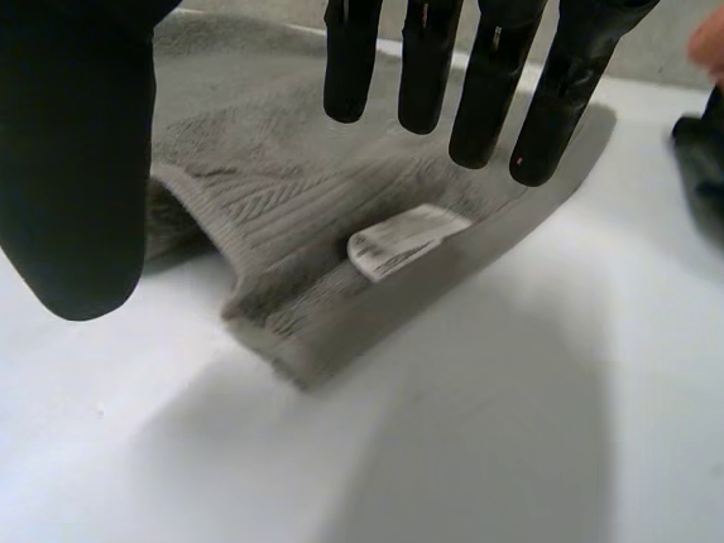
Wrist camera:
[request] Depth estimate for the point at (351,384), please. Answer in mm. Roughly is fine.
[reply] 153
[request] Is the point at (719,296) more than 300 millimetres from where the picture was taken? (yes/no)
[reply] No
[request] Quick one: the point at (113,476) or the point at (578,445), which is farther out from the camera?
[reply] point at (578,445)
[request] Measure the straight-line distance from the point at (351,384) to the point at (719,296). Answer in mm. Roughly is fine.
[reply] 166
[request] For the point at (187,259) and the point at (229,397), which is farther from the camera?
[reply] point at (187,259)
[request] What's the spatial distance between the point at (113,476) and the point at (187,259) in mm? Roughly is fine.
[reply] 97
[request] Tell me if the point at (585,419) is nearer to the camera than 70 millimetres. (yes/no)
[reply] No
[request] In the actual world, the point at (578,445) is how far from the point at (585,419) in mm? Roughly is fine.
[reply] 11
